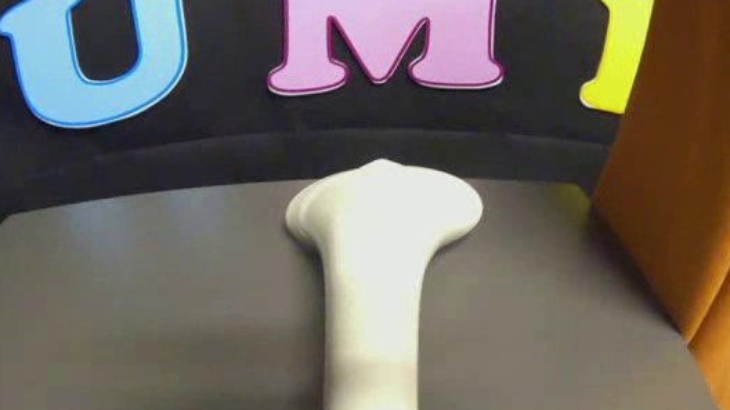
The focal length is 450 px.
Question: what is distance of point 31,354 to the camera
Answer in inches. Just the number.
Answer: 7.6

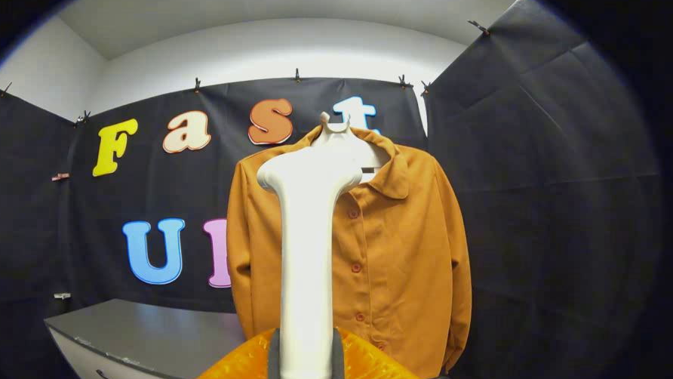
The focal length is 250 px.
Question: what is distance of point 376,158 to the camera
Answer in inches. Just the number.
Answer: 18.7

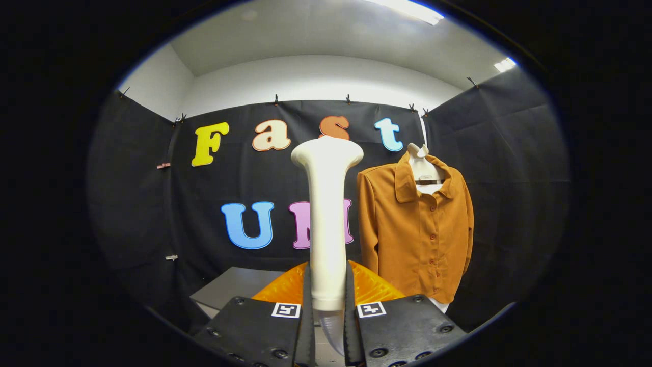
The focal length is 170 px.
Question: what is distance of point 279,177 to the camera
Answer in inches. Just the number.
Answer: 36.6

